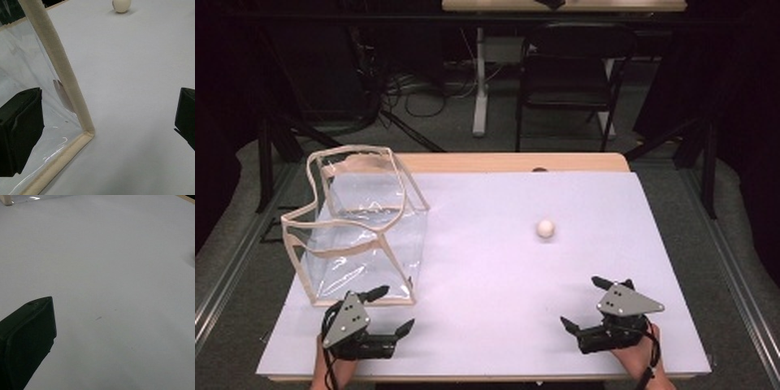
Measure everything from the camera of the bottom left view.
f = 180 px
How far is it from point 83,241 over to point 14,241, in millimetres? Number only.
87
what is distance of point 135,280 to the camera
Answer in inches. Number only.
8.1
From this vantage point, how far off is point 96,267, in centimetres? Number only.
21.7
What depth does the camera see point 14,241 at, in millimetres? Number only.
245
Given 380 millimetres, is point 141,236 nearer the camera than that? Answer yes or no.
yes
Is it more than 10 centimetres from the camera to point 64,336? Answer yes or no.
yes
